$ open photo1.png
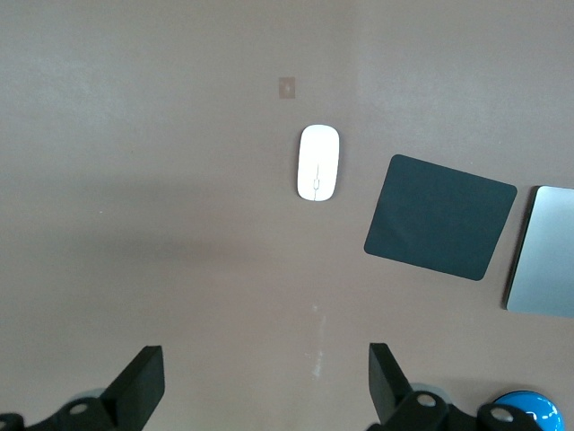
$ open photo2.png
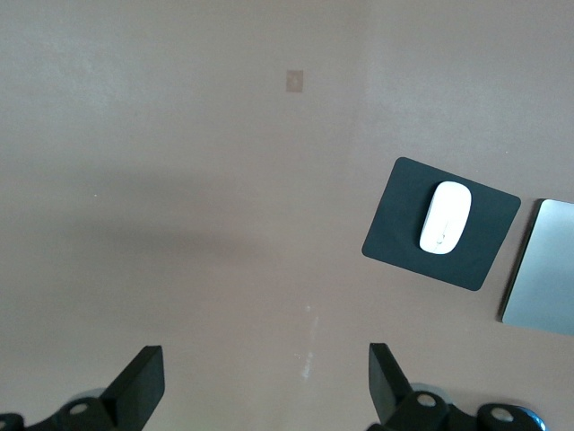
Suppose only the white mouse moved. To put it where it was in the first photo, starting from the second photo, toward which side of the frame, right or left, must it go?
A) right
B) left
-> B
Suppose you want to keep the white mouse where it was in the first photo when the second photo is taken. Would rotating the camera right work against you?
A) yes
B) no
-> B
